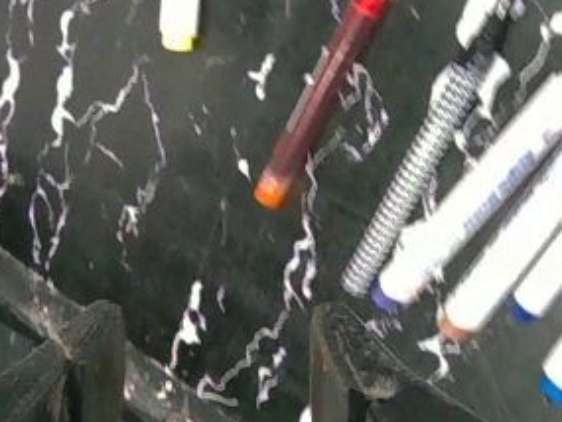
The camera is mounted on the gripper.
Can you tell how far the thin dark red pen at 344,50 is from the camera in inches? Reply in plain English.
Its depth is about 11.2 in.
So how far away from us is point 424,342 in this picture in inches? Reply in plain English.
The camera is 11.5 in from point 424,342.
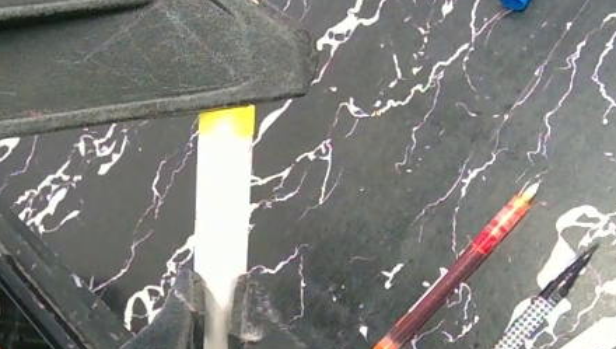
Can you tell how far the thin red pen at 455,272 is from the camera in inches? Reply in plain English.
Its depth is about 12.6 in.
So how far away from us is the white pen at 223,222 in this picture in inches? Reply in plain English.
The camera is 5.3 in from the white pen at 223,222.
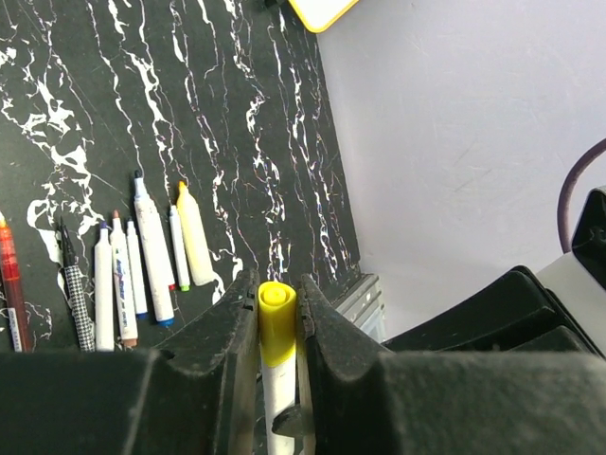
Can you tell how far the yellow cap at 276,321 is from the camera in inches? Reply in plain English.
Its depth is about 4.9 in.
So how far away from us is point 203,200 in this picture in inches? Reply in plain English.
The camera is 16.8 in from point 203,200.
